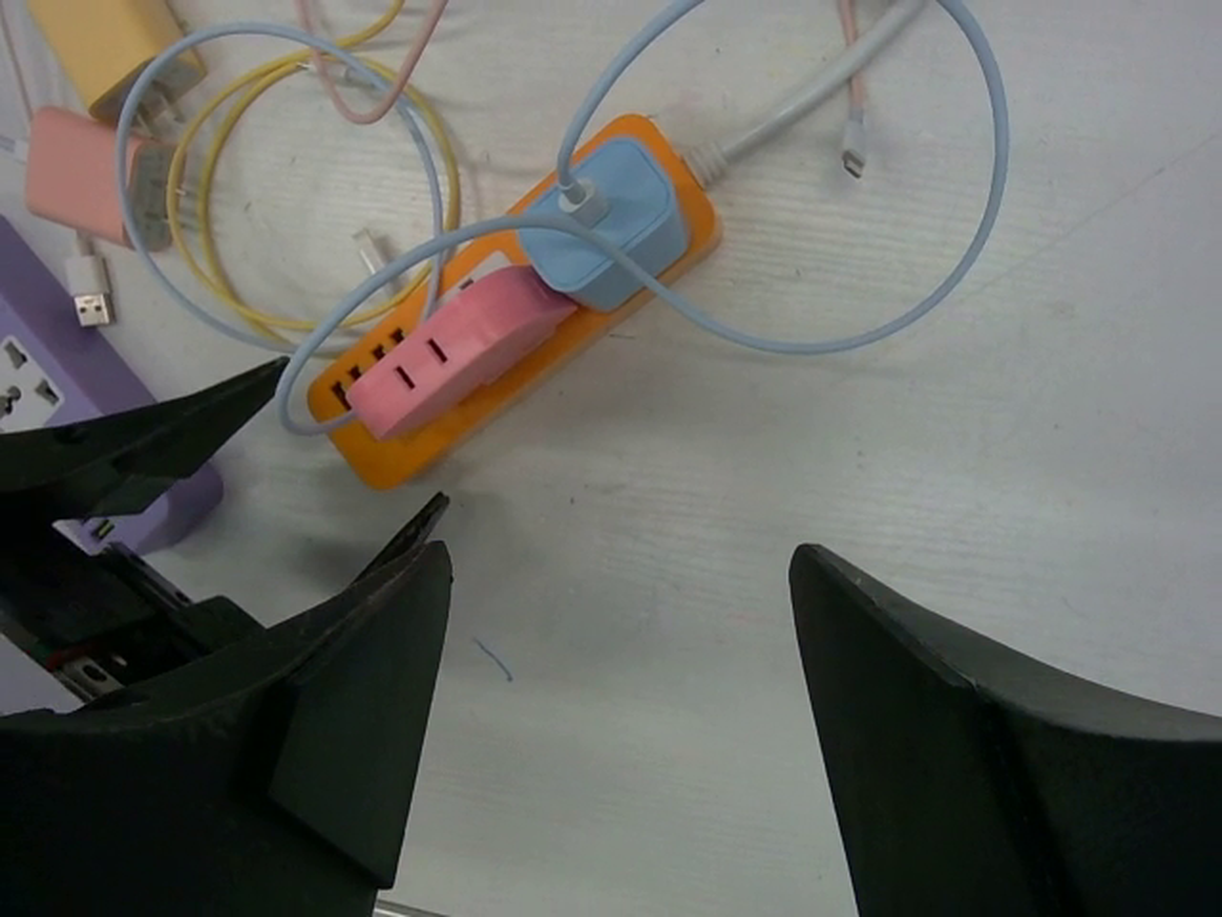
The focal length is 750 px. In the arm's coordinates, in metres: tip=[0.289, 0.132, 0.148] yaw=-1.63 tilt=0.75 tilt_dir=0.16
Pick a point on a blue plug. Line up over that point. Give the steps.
Blue plug: at (608, 224)
Spot straight below the gripper: (695, 465)
Offset right in the picture ≈ -0.018 m
Offset up in the picture ≈ 0.076 m
Picture right, in the arm's axes = (cos(yaw), sin(yaw)) = (cos(-1.63), sin(-1.63)) = (-0.059, -0.998)
Picture up, in the arm's axes = (-sin(yaw), cos(yaw)) = (0.998, -0.059)
Move = offset right × picture right + offset up × picture up = -0.018 × (-0.059, -0.998) + 0.076 × (0.998, -0.059) = (0.077, 0.013) m
Target = tip + move = (0.289, 0.132) + (0.077, 0.013) = (0.366, 0.145) m
Length of the move = √(0.077² + 0.013²) = 0.078 m
Lined up before the move (within 0.02 m)? 0.078 ≥ 0.02, so no
